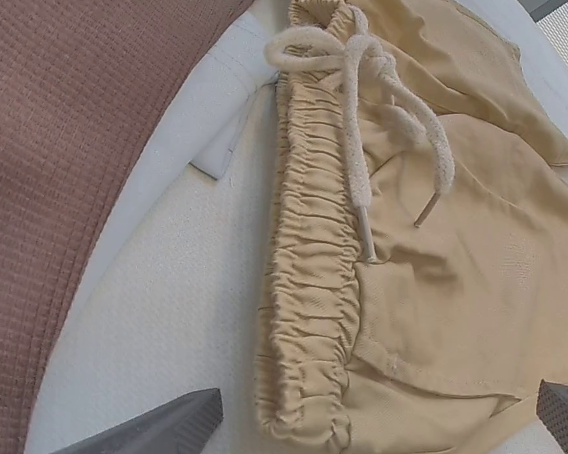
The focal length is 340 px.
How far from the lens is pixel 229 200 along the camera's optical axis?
0.127 meters

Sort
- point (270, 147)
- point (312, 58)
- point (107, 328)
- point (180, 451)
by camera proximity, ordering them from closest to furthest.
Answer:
point (180, 451), point (107, 328), point (312, 58), point (270, 147)

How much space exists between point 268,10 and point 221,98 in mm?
86

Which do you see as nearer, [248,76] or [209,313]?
[209,313]

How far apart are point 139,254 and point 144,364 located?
0.109 ft

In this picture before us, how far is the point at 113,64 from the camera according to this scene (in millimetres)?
96

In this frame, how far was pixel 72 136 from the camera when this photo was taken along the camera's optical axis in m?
0.085

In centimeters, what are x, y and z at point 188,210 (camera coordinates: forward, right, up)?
(11.8, -3.3, 0.6)

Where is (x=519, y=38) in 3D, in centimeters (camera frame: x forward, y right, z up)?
(56.4, 49.8, 42.9)

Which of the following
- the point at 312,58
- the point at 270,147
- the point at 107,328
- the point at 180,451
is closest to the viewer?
the point at 180,451

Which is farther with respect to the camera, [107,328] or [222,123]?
[222,123]

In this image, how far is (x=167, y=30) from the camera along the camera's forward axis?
0.112m

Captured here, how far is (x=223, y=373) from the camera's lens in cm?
10.6

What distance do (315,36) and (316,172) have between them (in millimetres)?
54

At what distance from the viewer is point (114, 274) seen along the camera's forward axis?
0.101 metres

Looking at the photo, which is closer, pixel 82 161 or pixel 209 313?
pixel 82 161

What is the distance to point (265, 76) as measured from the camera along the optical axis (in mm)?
141

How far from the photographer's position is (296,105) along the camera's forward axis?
115 millimetres

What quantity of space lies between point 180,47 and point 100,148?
50mm

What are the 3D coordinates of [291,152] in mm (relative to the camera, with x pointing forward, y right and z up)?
(112, 2, 25)

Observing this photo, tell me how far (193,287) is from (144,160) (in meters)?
0.043

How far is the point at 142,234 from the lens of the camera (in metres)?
0.108
